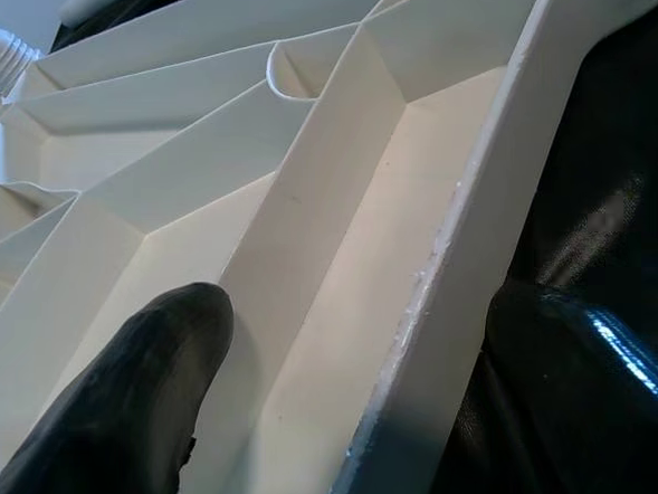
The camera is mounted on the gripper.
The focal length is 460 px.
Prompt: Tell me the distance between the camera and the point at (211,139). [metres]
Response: 0.164

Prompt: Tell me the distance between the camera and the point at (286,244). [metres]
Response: 0.122

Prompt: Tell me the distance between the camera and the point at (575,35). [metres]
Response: 0.114

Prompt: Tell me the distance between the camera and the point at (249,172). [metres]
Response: 0.167

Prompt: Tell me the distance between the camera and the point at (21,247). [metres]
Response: 0.192

